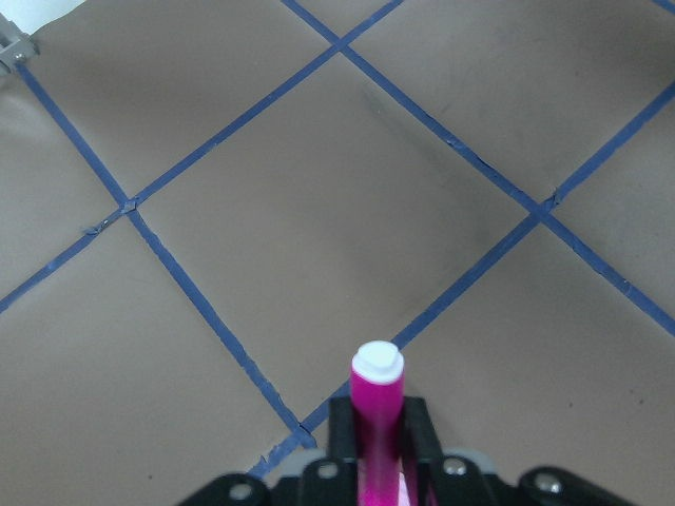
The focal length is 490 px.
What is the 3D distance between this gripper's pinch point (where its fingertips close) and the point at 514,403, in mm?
212

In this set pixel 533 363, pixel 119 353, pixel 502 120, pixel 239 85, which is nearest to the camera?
pixel 533 363

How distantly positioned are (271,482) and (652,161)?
37.7 centimetres

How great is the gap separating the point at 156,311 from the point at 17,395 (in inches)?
4.78

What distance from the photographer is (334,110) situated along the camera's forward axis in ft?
1.416

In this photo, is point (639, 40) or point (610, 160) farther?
point (639, 40)

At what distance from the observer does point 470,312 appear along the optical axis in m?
0.361

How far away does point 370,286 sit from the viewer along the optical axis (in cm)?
37.4

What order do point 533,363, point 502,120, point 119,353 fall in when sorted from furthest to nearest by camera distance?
point 502,120, point 119,353, point 533,363

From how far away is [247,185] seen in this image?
0.414 m

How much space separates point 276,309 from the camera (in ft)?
1.231

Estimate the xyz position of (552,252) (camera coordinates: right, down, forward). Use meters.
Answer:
(0.161, -0.002, 0.371)

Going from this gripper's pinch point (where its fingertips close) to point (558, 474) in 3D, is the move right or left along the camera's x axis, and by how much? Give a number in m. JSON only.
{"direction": "right", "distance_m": 0.035}

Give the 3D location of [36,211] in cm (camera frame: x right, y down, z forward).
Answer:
(-26.4, -3.8, 42.6)

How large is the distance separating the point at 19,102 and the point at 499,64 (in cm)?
44.9

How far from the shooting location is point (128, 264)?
1.313ft

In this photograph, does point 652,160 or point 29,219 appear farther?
point 29,219

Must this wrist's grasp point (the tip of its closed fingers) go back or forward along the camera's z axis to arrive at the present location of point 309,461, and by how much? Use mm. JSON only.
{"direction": "back", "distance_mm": 37}

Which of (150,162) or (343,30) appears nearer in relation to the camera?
(150,162)

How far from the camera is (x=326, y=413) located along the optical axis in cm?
34.6

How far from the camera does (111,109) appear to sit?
1.490ft

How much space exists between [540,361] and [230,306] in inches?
9.10

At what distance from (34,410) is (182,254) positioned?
159mm

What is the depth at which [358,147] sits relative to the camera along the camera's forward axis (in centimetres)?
41.7

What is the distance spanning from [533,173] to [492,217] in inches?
2.06

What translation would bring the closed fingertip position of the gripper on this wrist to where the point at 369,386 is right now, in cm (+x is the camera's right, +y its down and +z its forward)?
(-0.4, -2.1, -2.2)

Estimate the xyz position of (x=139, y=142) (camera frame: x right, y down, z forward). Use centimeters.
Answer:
(-17.9, -10.1, 43.9)
